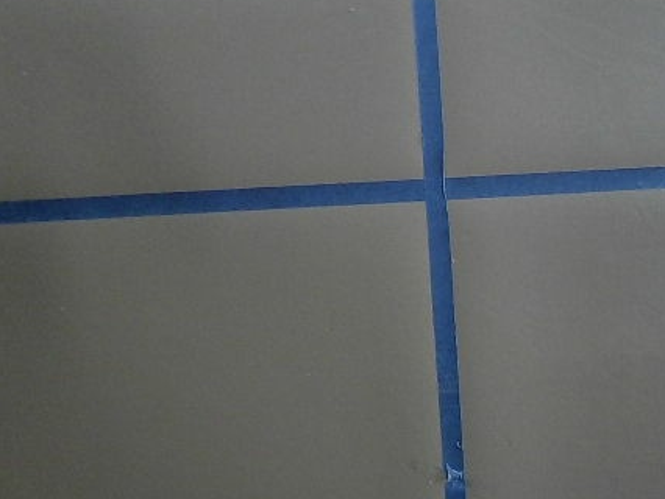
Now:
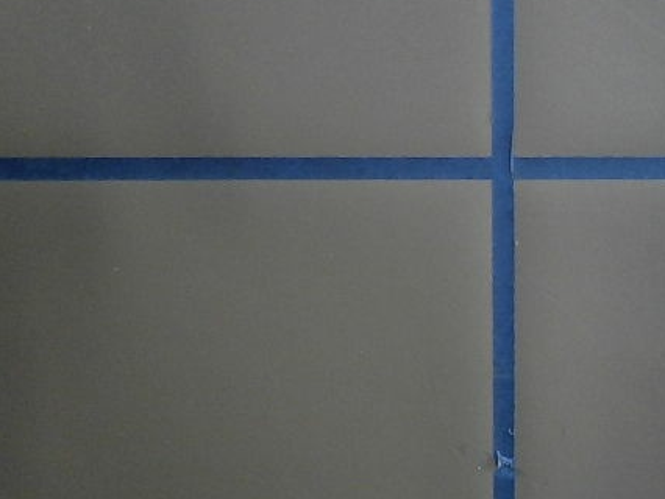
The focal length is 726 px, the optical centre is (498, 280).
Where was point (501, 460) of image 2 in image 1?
[452, 473]
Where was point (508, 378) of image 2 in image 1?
[453, 392]
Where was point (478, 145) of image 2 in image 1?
[410, 168]
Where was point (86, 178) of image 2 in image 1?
[28, 220]
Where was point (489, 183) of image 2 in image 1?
[423, 204]
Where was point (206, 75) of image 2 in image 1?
[141, 114]
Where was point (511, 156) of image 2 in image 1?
[442, 177]
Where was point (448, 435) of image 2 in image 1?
[398, 451]
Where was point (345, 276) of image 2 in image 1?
[288, 302]
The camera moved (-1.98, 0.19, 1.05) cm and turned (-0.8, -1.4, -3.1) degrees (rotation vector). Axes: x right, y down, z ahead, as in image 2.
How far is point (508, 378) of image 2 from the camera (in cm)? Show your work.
Same point in image 1: (453, 392)
Lens distortion: small
With the camera's turn undone = (453, 392) rotated by (0.8, 1.4, 3.1) degrees = (465, 379)
Parallax in x = 465 - 508 = -43 px
Pixels from centre = 465 - 498 = -33 px
Depth = (focal length * move right - pixels from centre * move ahead) / parallax = (726 * (-1.98) - (-33) * 1.05) / (-43) = (-1437.48 - (-34.65)) / (-43) = -1402.83 / (-43) = 32.6 cm
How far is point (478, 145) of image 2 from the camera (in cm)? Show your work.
Same point in image 1: (410, 168)
Lens distortion: small
With the camera's turn undone = (410, 168) rotated by (0.8, 1.4, 3.1) degrees = (434, 154)
Parallax in x = 434 - 478 = -44 px
Pixels from centre = 434 - 498 = -64 px
Depth = (focal length * move right - pixels from centre * move ahead) / parallax = (726 * (-1.98) - (-64) * 1.05) / (-44) = (-1437.48 - (-67.2)) / (-44) = -1370.28 / (-44) = 31.1 cm
